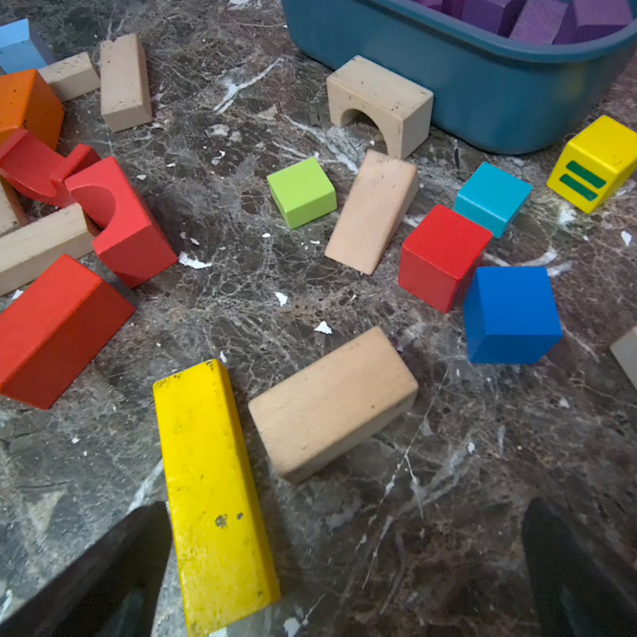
How much more forward travel do the fingers need to be level with the yellow block seen at x=220, y=533? (in inches) Reply in plain English.

That'd be 1.0 inches.

The yellow block seen at x=220, y=533 relative to the end effector axis, up/down, as seen from the wrist camera? (in inches) Reply in plain English.

Approximately 1.6 inches down.

How far is the fingertip position from the orange block seen at x=23, y=103? (in inches) Reply in plain English.

approx 12.0 inches

How far must the arm move sideways so the gripper is aligned with the yellow block seen at x=220, y=533? (in inches) Reply in plain English.

Close to 1.7 inches left.

